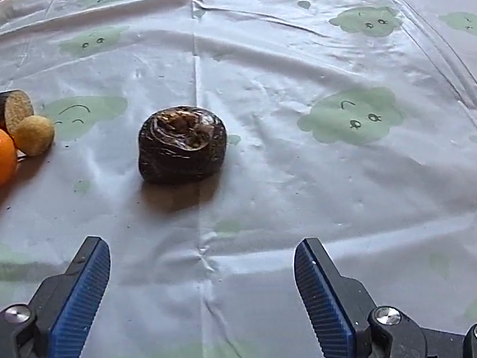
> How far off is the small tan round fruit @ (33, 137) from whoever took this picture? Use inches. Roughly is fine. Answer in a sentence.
It's about 8 inches away.
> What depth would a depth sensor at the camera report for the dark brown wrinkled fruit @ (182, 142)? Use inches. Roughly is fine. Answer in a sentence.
It's roughly 7 inches from the lens.
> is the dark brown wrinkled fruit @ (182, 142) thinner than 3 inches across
Yep
